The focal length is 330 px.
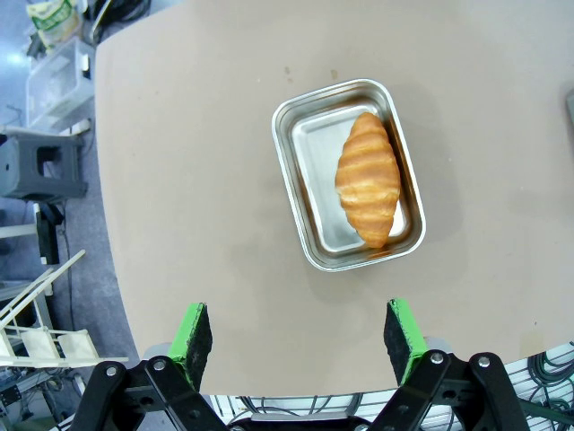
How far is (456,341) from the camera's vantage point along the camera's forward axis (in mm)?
356

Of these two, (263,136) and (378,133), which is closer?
(378,133)

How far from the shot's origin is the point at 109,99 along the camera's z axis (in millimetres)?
443

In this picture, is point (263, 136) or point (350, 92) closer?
point (350, 92)

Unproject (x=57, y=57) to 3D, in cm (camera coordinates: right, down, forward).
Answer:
(-134.0, -94.8, 139.8)

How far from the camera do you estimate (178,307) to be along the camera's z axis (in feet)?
1.44

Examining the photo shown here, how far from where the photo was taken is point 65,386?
1698 millimetres

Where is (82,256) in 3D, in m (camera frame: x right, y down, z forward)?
(-1.132, 0.202, 1.559)

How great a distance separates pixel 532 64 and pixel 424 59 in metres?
0.16

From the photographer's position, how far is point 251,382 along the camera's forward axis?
1.392ft

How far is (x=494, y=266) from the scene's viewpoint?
33.9 centimetres

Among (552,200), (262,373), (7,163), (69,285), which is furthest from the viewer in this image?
(69,285)

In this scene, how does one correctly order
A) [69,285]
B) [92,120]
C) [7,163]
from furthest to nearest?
[69,285], [92,120], [7,163]

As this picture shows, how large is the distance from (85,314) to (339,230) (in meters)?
1.81

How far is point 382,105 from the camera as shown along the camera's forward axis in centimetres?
32.9

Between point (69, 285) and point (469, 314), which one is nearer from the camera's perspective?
point (469, 314)

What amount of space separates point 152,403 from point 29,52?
2.25 m

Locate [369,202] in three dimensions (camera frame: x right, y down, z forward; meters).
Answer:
(0.085, -0.018, 0.329)

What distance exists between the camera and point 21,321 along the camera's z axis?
1.43m

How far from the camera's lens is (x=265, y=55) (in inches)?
15.02

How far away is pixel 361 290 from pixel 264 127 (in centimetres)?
23.1

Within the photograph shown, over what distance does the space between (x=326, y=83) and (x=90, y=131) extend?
5.306ft

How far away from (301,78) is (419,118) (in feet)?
0.49
